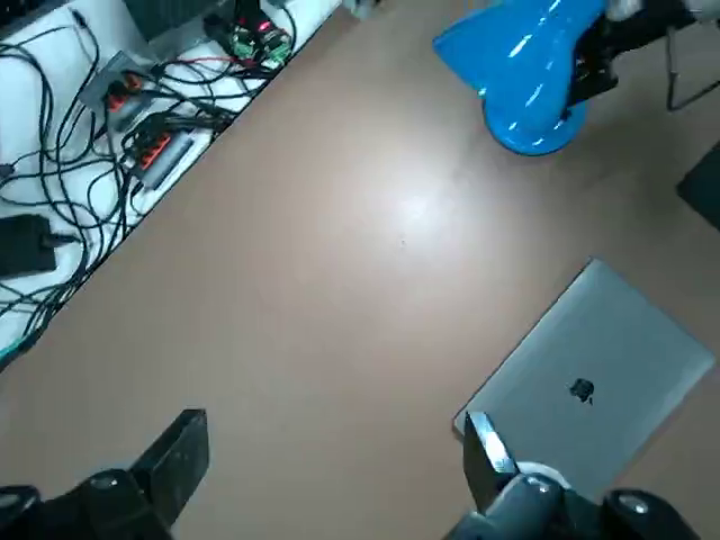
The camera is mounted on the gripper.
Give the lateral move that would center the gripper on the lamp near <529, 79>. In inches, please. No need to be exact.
It comes to 5 in to the right.

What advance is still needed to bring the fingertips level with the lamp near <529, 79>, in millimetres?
About 169 mm.

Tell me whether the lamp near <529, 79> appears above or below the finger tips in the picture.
The lamp near <529, 79> appears above the finger tips in the picture.

